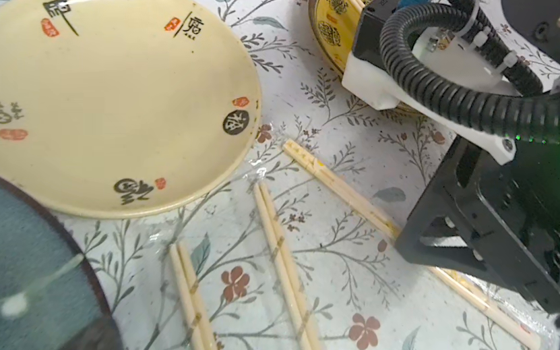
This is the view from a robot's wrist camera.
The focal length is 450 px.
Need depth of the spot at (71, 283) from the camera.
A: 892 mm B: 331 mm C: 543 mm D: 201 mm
D
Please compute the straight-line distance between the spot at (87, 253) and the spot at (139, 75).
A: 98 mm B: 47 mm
A
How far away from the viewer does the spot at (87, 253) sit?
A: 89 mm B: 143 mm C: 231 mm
C
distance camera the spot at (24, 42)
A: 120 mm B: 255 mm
B
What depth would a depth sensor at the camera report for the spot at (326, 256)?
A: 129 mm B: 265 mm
B
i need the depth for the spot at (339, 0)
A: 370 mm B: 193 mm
A
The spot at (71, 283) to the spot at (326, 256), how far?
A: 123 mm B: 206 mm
A
